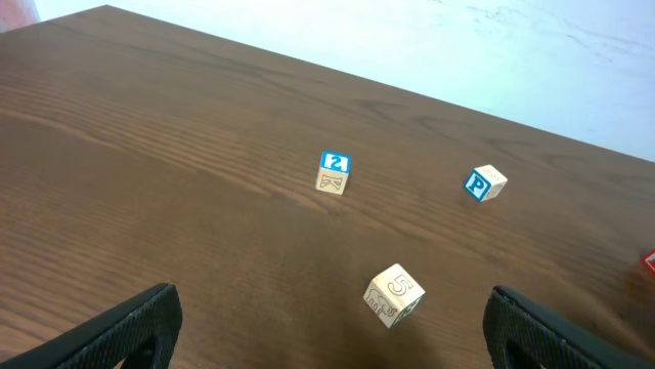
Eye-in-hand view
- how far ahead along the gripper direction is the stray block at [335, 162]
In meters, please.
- Roughly 0.240 metres.
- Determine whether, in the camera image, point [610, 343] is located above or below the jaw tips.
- Below.
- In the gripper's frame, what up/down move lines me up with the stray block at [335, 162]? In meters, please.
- 0.055 metres down.
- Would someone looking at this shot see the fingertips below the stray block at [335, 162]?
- Yes.
